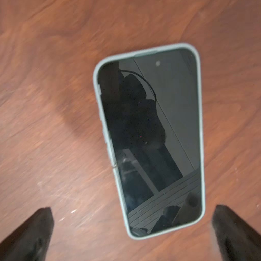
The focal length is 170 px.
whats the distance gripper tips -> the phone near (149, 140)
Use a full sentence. The straight-line distance between the gripper tips and the phone near (149, 140) is 5.2 centimeters.
